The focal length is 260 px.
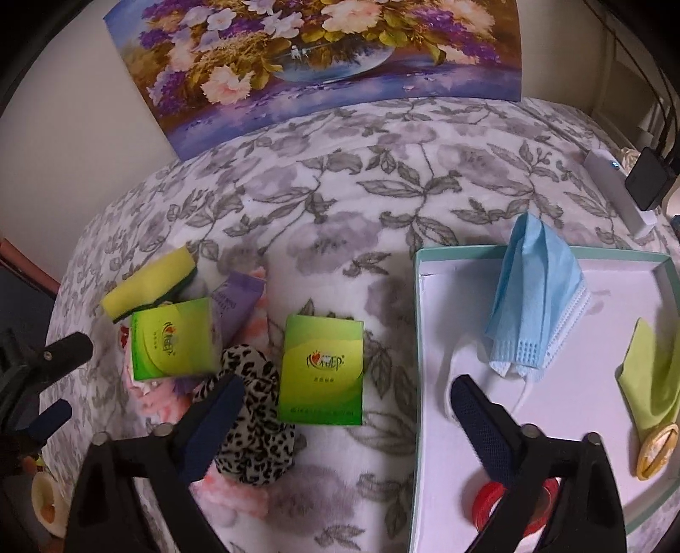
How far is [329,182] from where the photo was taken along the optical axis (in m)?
0.23

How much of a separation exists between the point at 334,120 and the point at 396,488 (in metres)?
0.39

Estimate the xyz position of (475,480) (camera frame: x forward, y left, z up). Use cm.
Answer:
(11.4, -7.8, -10.8)

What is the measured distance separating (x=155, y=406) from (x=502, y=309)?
0.752ft

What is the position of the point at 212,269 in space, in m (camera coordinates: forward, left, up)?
(0.225, 0.126, 0.029)

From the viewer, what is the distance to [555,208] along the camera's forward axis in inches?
6.75

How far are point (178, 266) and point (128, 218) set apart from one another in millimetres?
316

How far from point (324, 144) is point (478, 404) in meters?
0.29

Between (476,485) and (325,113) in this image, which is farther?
(325,113)

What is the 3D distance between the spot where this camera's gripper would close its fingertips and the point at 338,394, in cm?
1.5

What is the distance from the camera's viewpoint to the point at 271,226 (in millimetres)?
227

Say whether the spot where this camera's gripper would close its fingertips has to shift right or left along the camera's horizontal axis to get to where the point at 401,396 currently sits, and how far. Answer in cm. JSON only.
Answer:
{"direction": "right", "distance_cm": 3.3}

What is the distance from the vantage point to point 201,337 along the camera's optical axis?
0.436 ft

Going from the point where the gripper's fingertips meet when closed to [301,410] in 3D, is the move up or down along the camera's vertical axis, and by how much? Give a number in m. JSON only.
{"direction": "down", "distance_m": 0.021}

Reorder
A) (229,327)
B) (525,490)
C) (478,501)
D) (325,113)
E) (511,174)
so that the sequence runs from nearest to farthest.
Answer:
(525,490), (478,501), (229,327), (511,174), (325,113)

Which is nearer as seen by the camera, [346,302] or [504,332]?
[504,332]

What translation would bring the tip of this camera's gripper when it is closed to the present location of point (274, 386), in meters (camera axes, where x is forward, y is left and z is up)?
(0.018, 0.043, -0.015)

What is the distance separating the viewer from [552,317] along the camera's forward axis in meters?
0.10

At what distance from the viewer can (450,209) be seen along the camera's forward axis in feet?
0.63

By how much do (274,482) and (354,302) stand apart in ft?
0.45

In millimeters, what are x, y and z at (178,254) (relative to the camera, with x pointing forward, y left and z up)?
(200, 150, 41)

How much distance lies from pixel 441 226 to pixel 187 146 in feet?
1.41

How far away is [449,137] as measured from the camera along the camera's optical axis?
0.23 metres

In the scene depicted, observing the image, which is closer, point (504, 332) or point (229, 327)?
point (504, 332)

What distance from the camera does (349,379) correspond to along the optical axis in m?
0.14

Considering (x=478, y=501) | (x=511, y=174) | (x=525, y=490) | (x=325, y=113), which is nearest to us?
(x=525, y=490)

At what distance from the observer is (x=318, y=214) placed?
0.721 ft
